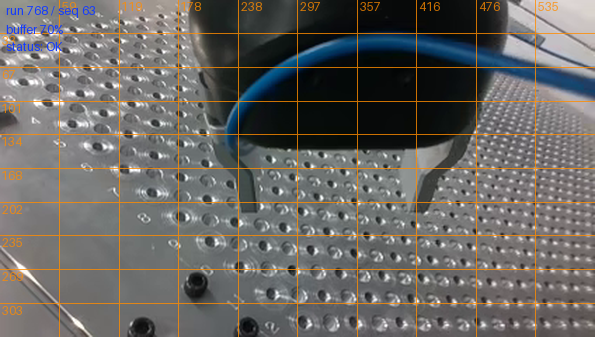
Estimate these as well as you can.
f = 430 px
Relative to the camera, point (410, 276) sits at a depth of 253 mm.
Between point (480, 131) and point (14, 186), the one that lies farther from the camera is point (480, 131).
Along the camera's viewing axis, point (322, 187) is 278 mm out.
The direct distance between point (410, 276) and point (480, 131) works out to 257 mm.
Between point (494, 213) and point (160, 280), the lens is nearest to point (160, 280).
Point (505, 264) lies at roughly 303 mm from the camera.
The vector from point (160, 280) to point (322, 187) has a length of 124 mm.
